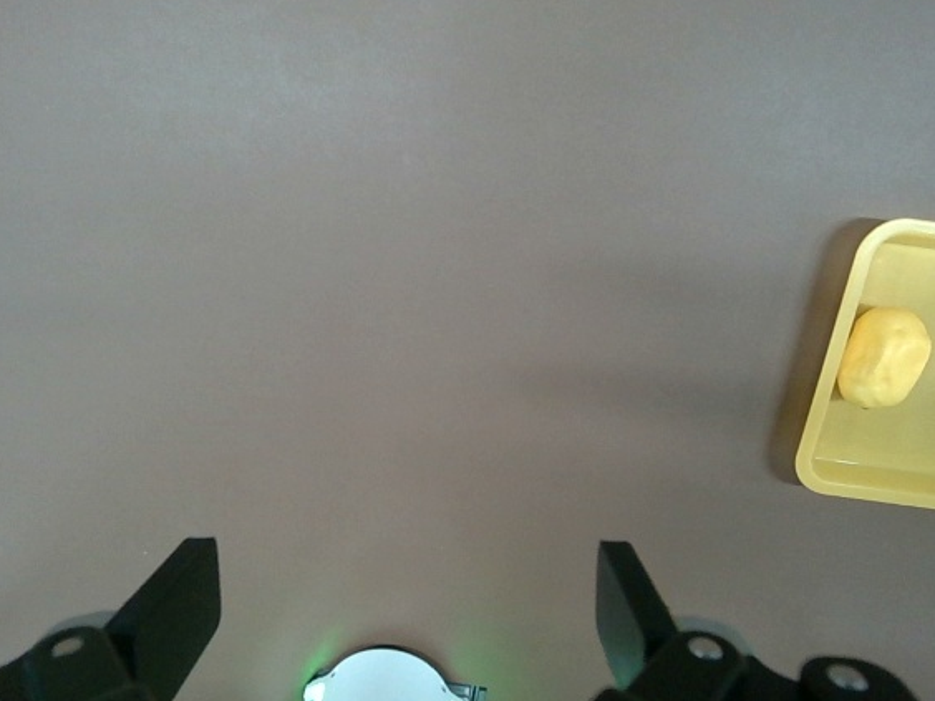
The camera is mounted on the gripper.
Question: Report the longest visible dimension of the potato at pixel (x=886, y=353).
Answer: 3.5 inches

